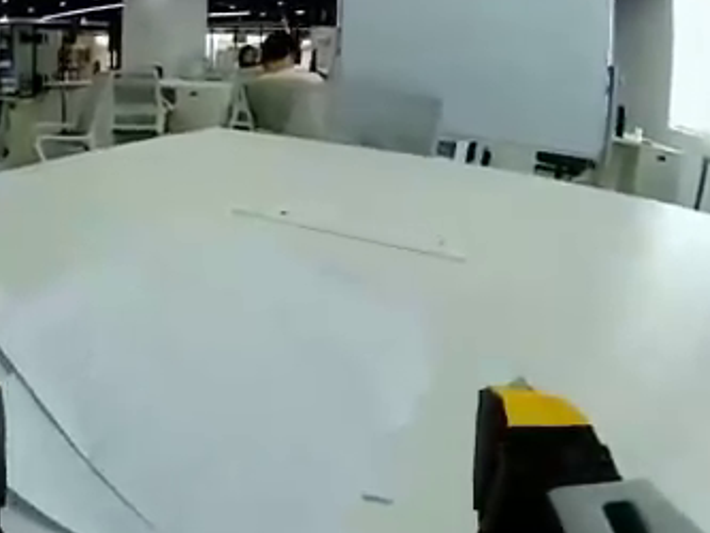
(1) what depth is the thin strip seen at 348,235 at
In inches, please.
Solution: 20.7 inches
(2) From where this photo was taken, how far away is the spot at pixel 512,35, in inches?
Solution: 45.8 inches
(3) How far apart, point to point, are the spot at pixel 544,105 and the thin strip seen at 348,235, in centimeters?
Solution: 103.1 centimeters
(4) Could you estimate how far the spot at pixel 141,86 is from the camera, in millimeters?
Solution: 3024 millimeters
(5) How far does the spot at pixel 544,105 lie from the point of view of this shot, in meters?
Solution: 1.237 meters
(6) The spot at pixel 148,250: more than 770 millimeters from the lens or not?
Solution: No
